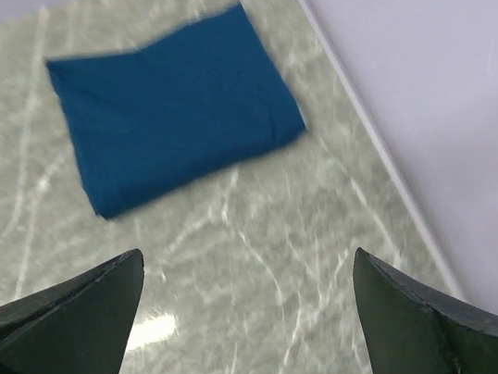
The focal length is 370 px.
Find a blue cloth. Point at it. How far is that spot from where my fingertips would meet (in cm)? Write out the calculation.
Where the fingertips would meet: pixel (246, 260), depth ≈ 14.9 cm
Blue cloth: pixel (168, 112), depth ≈ 39.4 cm
Ahead = object depth - fingertip depth = 39.4 - 14.9 = 24.5 cm
Right of the fingertips ≈ -9.3 cm
Down from the fingertips ≈ -13.0 cm
Straight-line distance = √(ahead² + right² + down²) = √(24.5² + (-9.3)² + (-13.0)²) = 29.3 cm
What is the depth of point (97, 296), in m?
0.109
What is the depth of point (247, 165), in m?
0.405
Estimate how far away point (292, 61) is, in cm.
44.7
